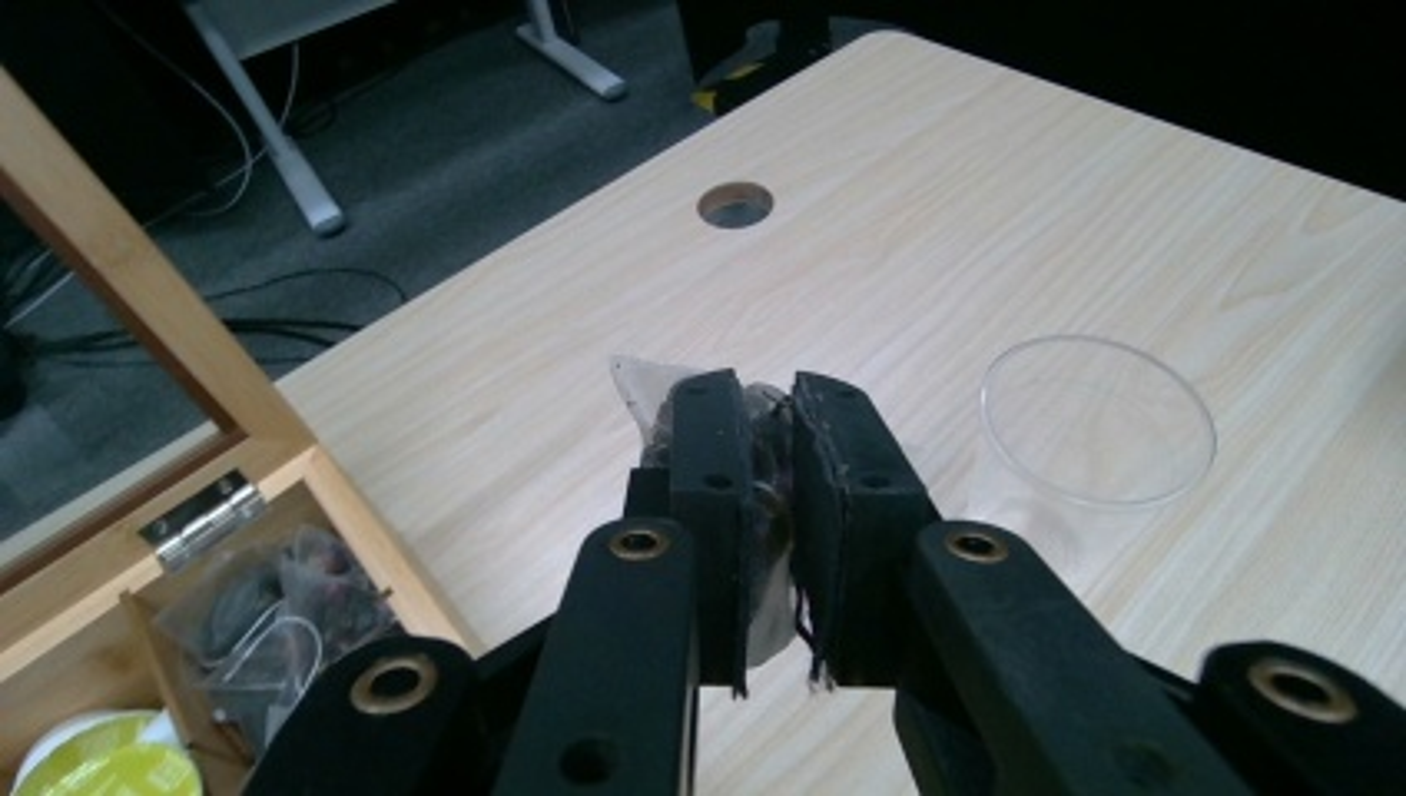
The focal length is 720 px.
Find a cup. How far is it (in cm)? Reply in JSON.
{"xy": [1099, 419], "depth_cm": 26.8}
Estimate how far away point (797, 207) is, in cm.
46.4
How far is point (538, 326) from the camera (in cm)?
42.0
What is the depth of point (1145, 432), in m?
0.255
